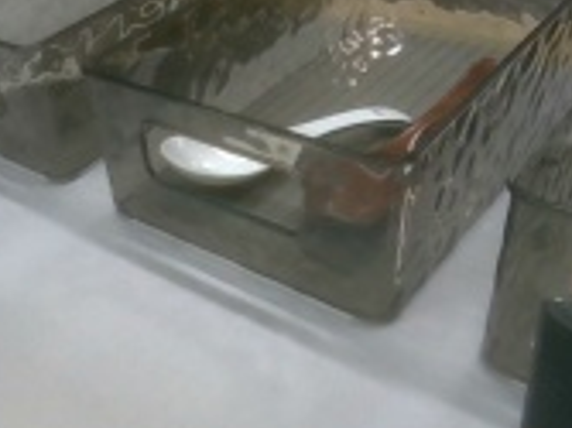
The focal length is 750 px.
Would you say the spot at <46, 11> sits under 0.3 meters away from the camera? No
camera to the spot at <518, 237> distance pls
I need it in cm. Approx. 24.1 centimeters
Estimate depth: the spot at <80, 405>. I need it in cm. Approx. 26.6 centimeters
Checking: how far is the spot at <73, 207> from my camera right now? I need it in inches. Approx. 14.5 inches
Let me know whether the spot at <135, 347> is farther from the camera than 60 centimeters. No
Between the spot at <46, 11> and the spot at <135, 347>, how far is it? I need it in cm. Approx. 32.0 centimeters
